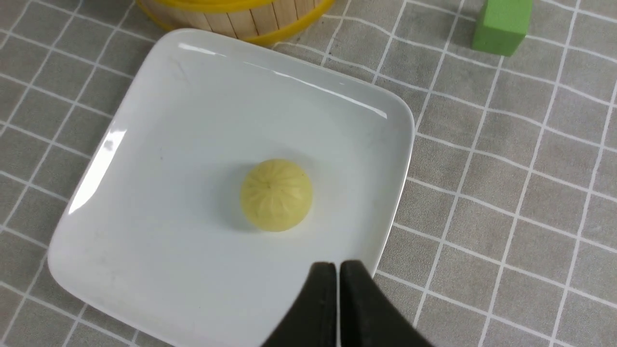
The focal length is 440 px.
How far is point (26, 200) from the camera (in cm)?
37.4
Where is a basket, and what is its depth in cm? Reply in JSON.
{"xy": [262, 22], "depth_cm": 37.3}
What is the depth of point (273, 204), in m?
0.313
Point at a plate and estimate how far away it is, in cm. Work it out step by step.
Position in the image: (161, 257)
Edge pixels: (97, 149), (380, 254)
Span in the image = sqrt((380 - 97)^2 + (254 - 149)^2) = 302 px
True span ≈ 24.7 cm
Distance = focal length * true span / span in the image = 440 * 24.7 / 302 = 36.0 cm
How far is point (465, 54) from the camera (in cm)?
39.0
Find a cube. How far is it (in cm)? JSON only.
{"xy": [502, 25], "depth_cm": 35.7}
